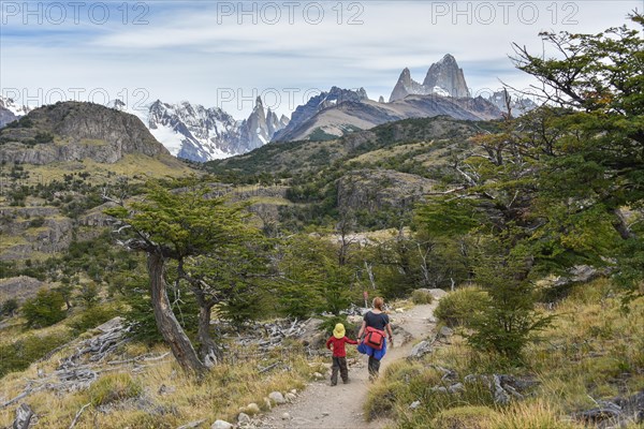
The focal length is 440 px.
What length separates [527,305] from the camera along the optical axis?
302 inches

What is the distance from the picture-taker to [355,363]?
42.3ft

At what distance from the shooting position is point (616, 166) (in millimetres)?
8180

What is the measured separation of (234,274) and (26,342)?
84.3ft

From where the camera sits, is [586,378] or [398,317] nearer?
[586,378]

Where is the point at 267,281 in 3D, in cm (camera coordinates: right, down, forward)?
(-180, 223, 1467)

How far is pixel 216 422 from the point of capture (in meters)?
7.98

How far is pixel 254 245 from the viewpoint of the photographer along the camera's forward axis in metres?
15.4

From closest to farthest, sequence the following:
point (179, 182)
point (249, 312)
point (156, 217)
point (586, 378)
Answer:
point (586, 378), point (156, 217), point (179, 182), point (249, 312)

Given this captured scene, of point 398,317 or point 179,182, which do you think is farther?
point 398,317

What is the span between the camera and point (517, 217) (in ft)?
49.3

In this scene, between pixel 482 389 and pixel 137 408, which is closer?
pixel 482 389

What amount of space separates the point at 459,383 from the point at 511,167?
28.2 feet

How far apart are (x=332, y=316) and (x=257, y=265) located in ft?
10.6

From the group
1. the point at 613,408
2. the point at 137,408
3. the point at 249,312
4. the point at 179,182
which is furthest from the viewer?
the point at 249,312

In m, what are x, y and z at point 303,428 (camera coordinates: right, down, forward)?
(-0.34, 3.89, 8.03)

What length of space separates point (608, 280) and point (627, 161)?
24.3 ft

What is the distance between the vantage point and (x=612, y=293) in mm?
12547

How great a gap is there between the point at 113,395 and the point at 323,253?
42.4ft

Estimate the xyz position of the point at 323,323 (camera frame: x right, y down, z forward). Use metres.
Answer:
(0.05, 3.71, 15.04)

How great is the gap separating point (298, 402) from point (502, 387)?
14.2 feet

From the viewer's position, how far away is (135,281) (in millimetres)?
18156

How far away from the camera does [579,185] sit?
317 inches
